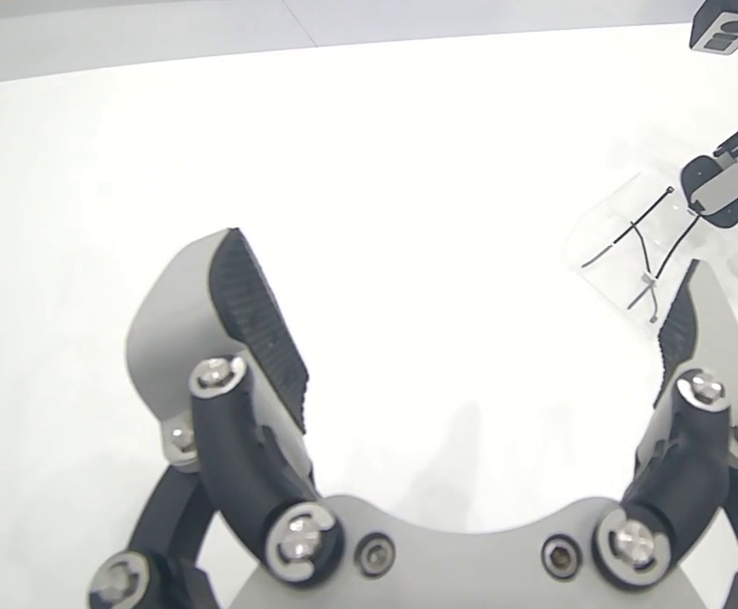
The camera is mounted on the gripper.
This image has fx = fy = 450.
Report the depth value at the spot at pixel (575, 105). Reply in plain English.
I'd say 420 millimeters.
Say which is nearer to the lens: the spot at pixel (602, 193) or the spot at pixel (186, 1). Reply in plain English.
The spot at pixel (602, 193), by the look of it.
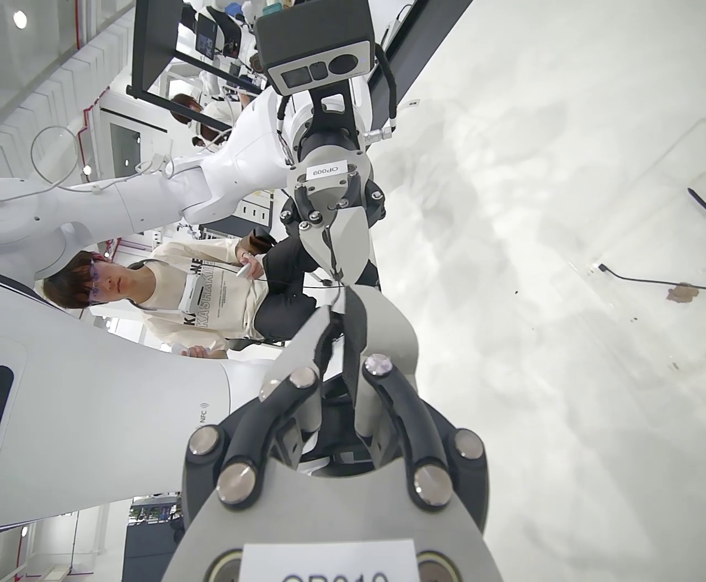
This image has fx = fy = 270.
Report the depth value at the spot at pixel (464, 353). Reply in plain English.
I'd say 247 millimeters.
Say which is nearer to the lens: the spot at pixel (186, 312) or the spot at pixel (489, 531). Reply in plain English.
The spot at pixel (489, 531), by the look of it.
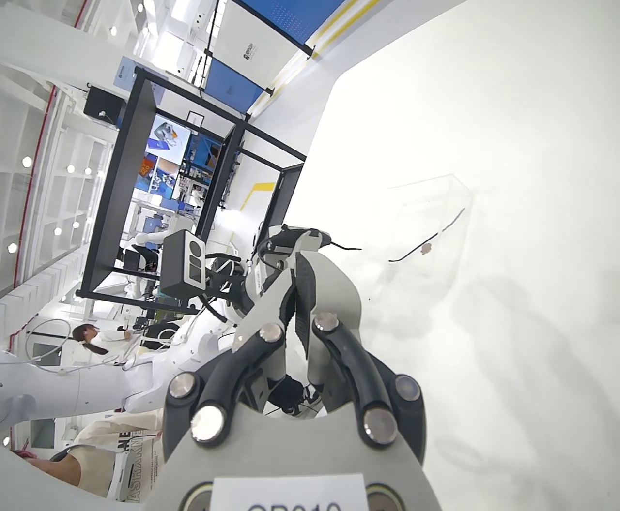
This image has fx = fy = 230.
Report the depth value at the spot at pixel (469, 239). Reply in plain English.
I'd say 232 millimeters.
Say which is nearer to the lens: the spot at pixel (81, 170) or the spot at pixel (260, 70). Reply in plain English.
The spot at pixel (260, 70), by the look of it.
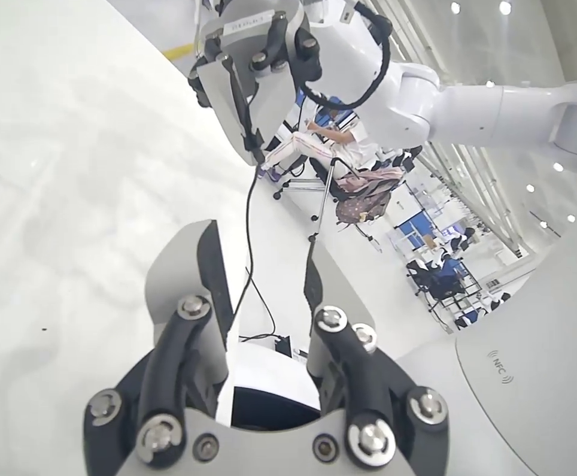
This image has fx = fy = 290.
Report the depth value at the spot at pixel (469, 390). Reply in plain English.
I'd say 319 millimeters.
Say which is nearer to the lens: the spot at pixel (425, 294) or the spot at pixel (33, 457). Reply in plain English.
The spot at pixel (33, 457), by the look of it.
